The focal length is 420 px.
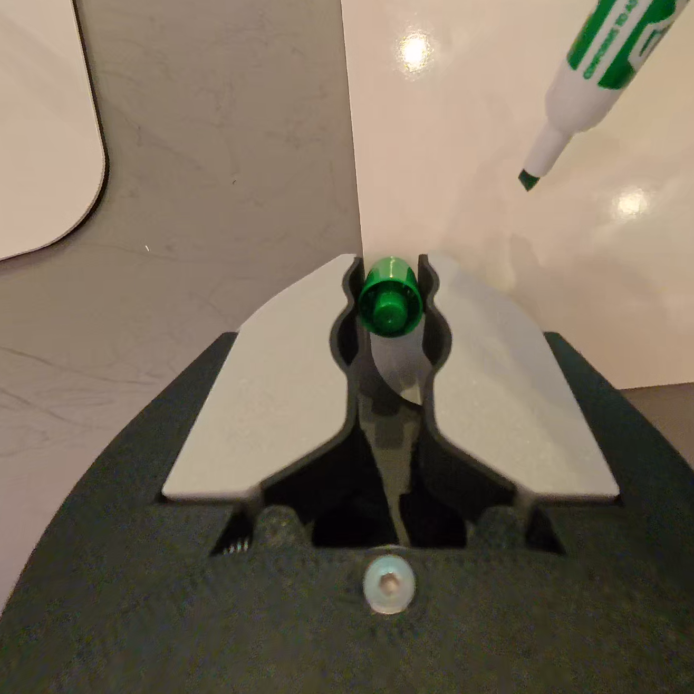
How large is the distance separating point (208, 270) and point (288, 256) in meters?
0.03

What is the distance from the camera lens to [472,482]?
0.07 meters

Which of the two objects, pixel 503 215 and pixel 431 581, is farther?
pixel 503 215

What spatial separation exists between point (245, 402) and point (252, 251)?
0.08 metres

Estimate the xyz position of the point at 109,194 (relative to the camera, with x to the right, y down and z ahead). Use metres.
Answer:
(-0.085, -0.057, 0.157)

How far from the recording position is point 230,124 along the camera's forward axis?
154 millimetres

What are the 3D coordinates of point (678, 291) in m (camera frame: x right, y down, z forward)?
(0.113, -0.019, 0.132)

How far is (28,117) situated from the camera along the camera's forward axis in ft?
0.52

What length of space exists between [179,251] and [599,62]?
138 millimetres

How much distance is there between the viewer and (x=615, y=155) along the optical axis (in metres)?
0.14

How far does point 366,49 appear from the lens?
0.488 ft

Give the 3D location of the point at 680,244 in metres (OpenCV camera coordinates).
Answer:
(0.116, -0.035, 0.133)

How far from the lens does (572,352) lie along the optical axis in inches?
3.30

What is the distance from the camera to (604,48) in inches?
3.13

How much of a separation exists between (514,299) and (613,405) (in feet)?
0.23

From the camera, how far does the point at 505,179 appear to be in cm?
14.1

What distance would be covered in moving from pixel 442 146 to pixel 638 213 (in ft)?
0.24

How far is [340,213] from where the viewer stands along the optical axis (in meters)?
0.15
